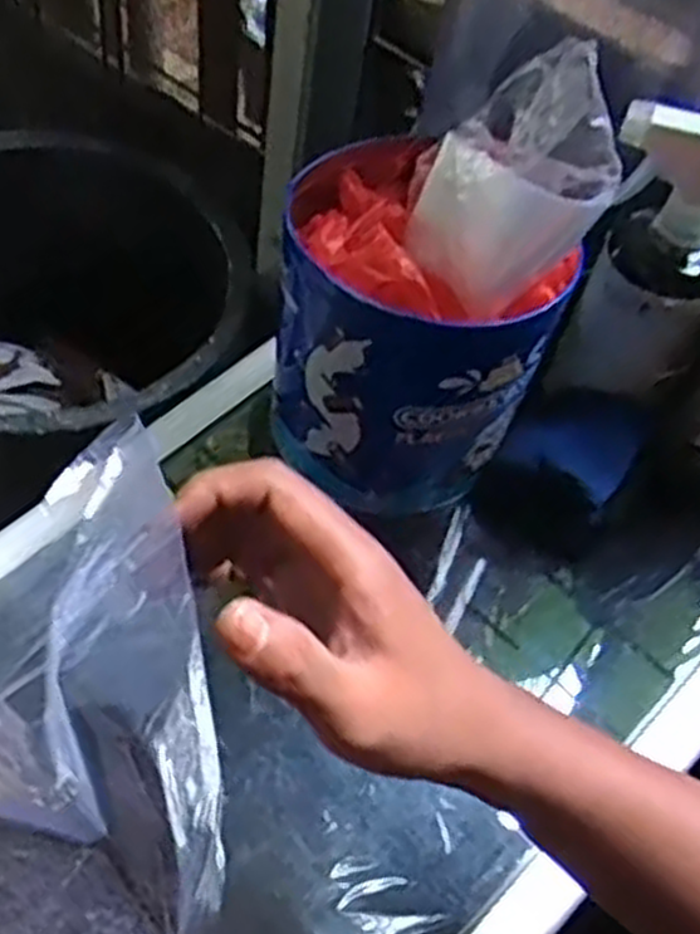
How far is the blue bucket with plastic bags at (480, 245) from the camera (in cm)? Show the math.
Endpoints: (566, 39), (358, 513)
Actual size ≈ 28.5 cm
Size in the image = √((566 - 358)² + (513 - 39)²) = 518 px
Focal length ≈ 980 px
Depth = focal length · actual size / size in the image = 980 · 28.5 / 518 = 53.9 cm
